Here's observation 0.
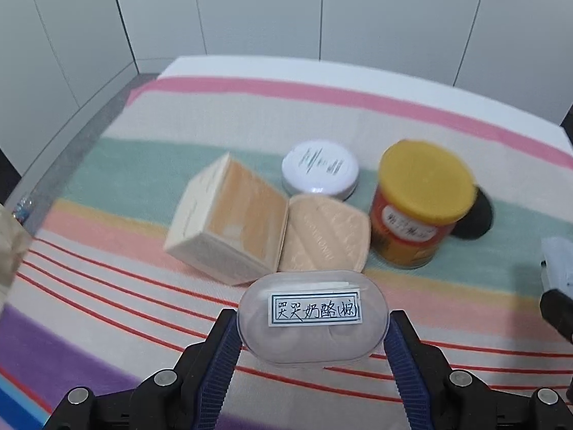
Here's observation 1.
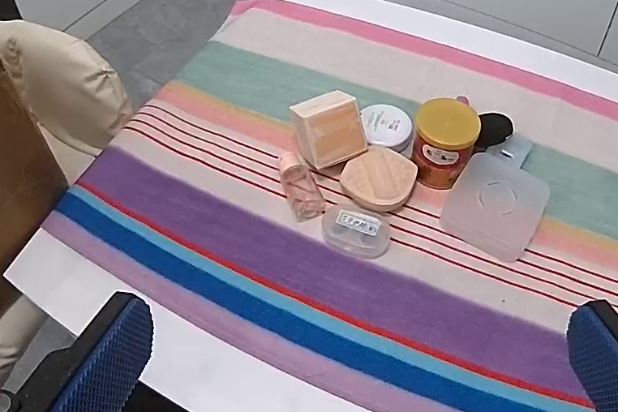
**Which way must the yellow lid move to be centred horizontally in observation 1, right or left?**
left

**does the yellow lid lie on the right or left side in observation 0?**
right

